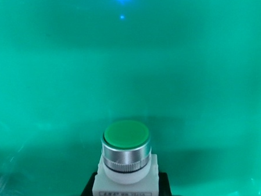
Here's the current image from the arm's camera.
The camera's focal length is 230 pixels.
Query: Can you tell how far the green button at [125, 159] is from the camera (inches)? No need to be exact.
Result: About 5 in.
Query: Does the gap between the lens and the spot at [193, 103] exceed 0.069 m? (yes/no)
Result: Yes.
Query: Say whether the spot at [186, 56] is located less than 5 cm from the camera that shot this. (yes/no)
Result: No.
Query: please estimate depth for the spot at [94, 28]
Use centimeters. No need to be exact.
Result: About 12 cm.
